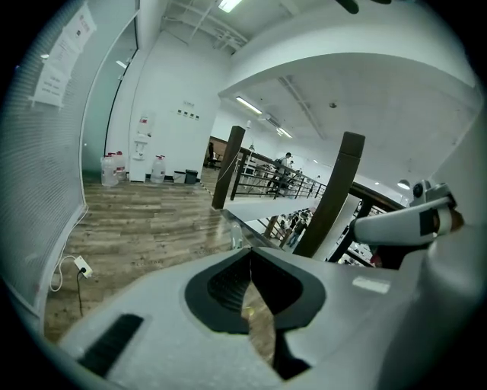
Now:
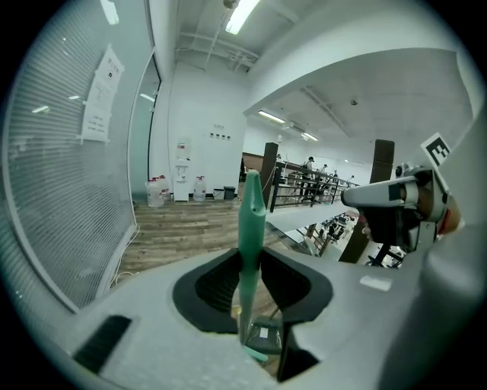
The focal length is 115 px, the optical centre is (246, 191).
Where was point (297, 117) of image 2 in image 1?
[275, 111]
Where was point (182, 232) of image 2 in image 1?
[130, 215]
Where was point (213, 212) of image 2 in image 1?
[169, 195]
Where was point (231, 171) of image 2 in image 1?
[195, 154]
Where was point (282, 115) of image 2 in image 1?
[260, 106]
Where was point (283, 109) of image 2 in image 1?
[262, 100]
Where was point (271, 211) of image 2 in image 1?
[231, 199]
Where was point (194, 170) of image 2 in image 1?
[154, 148]
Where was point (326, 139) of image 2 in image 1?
[300, 137]
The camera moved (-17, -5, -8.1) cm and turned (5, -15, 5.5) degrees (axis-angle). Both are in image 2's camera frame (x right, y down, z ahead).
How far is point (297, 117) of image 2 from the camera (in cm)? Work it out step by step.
Same point in image 1: (275, 111)
Lens distortion: too large to triangulate
Estimated depth ≈ 432.3 cm
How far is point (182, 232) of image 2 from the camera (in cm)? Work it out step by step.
Same point in image 1: (130, 215)
Lens distortion: too large to triangulate
Estimated depth ≈ 132.0 cm
